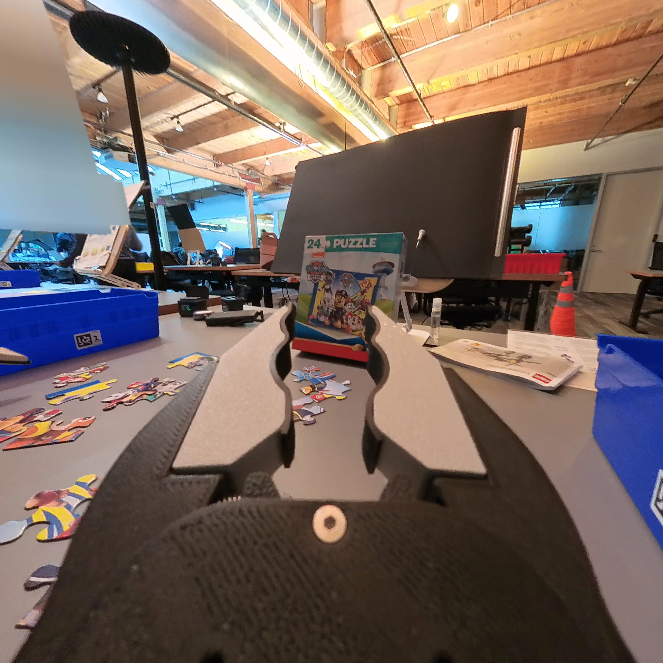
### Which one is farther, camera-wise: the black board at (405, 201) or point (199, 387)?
The black board at (405, 201)

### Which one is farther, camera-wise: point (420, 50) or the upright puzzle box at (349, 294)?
Point (420, 50)

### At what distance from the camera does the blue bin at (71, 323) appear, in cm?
~50.2 centimetres

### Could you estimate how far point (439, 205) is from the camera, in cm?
~47.5 centimetres

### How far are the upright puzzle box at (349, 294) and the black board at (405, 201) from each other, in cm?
~20.7 centimetres

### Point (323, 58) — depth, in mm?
~2694 millimetres

